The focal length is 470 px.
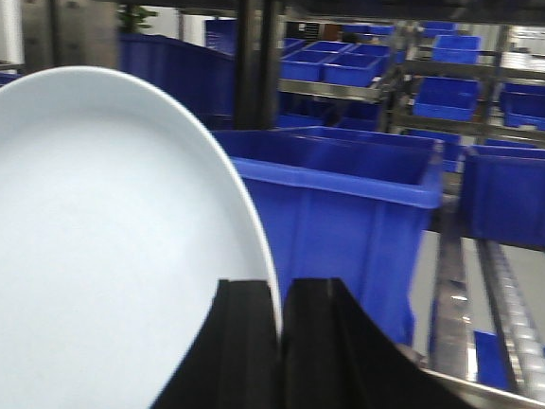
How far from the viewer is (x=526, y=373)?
0.46 meters

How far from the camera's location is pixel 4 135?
0.642 feet

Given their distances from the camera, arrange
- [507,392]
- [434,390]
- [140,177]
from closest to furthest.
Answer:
1. [434,390]
2. [140,177]
3. [507,392]

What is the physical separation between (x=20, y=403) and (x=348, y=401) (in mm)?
171

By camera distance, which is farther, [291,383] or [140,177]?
[140,177]

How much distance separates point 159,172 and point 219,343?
9.7 cm

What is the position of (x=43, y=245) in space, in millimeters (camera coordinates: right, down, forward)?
(-88, 16, 183)

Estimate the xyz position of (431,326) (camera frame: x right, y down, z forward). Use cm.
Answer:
(16.1, 12.2, 47.9)

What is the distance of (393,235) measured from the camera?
1.436 ft

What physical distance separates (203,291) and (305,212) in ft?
0.96

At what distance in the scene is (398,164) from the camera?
2.728 feet

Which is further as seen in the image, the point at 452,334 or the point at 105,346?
the point at 452,334

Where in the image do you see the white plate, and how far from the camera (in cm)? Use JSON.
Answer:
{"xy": [97, 257], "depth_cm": 17.5}

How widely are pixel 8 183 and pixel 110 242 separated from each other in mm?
56

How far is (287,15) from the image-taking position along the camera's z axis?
129.5cm

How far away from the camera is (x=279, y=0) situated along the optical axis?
1236mm

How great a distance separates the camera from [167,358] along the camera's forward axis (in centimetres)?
18.1

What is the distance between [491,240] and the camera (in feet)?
2.88
